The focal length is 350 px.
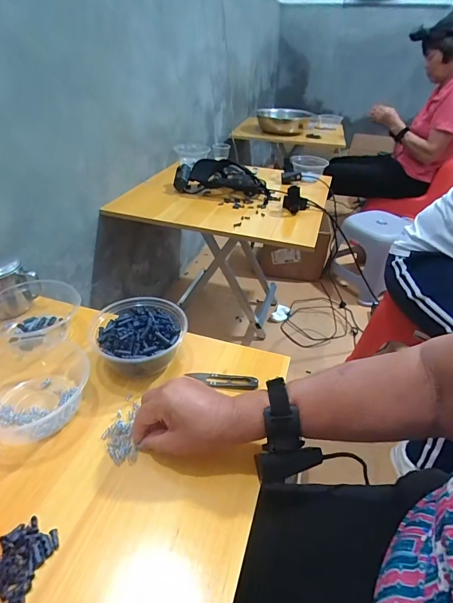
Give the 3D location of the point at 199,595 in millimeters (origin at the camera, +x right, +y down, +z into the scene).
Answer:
(-23, 258, 310)

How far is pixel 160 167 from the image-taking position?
1.145m

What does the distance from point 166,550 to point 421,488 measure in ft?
0.906

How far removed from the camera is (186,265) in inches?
61.14

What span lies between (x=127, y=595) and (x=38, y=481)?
0.145 meters

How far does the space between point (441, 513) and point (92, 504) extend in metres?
0.312

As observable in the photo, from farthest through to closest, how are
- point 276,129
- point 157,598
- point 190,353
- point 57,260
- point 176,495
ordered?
point 276,129 → point 57,260 → point 190,353 → point 176,495 → point 157,598

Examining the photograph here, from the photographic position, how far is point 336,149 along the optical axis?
1720 mm

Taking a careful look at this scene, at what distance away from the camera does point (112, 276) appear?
1.058 metres

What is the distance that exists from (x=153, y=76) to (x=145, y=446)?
99.8 centimetres

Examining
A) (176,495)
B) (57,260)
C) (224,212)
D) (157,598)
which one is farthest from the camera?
(224,212)

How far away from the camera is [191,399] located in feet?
1.236

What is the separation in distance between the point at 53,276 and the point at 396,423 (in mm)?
750

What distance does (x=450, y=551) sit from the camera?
21.4cm

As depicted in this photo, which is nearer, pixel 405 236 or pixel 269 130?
pixel 405 236

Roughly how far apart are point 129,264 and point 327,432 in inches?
36.26

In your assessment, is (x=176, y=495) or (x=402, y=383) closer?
(x=402, y=383)

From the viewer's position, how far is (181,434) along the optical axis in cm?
37.2

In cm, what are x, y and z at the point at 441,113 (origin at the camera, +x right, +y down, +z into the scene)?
(75.7, -66.1, 124.2)

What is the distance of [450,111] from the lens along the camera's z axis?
1.250 m

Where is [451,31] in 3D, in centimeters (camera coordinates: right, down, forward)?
(69.3, -83.4, 108.8)

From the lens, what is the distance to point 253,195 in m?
1.019

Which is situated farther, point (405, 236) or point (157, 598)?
point (405, 236)
